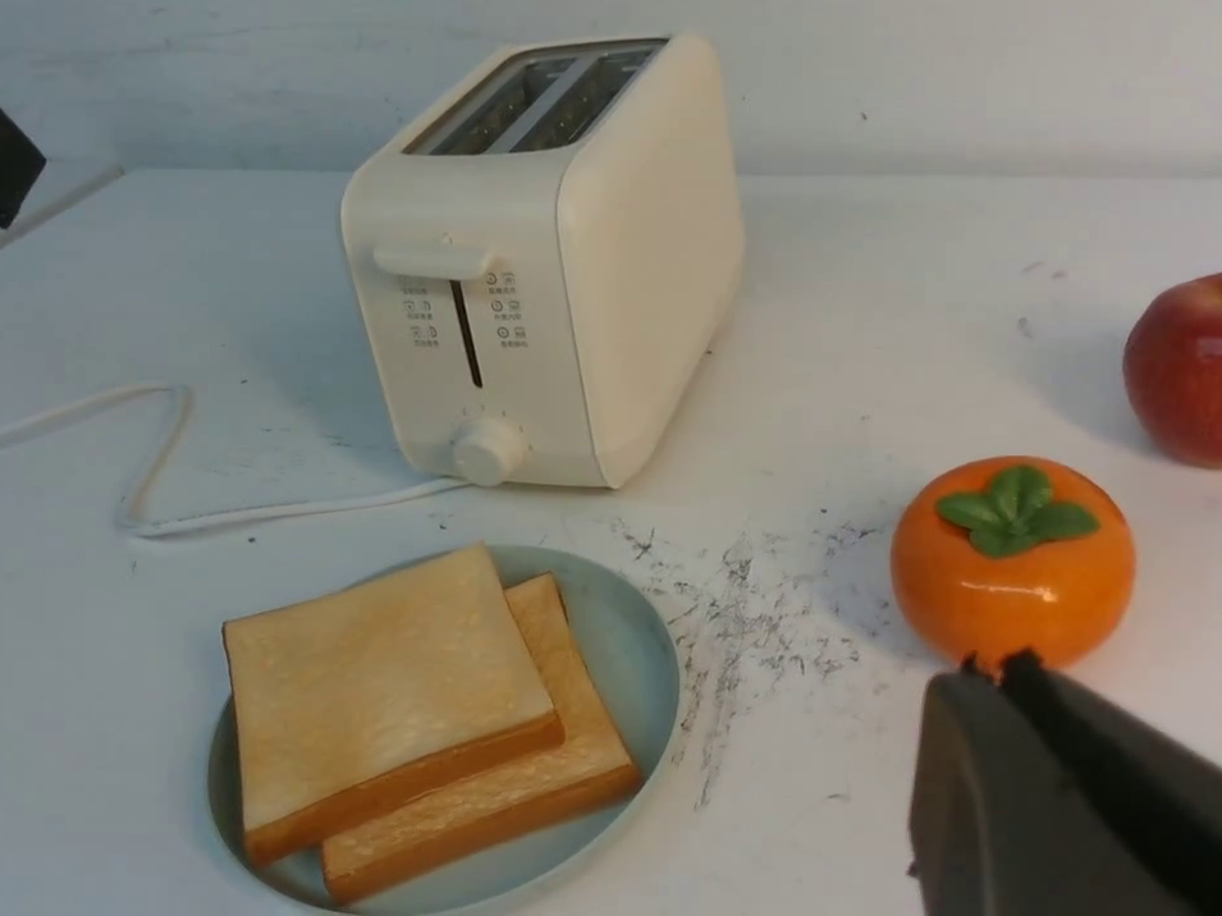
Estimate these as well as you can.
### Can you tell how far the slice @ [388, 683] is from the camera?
44.8 cm

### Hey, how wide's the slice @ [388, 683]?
11.4 cm

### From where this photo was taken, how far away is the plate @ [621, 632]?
48.7 cm

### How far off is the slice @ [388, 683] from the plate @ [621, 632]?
10.2 cm

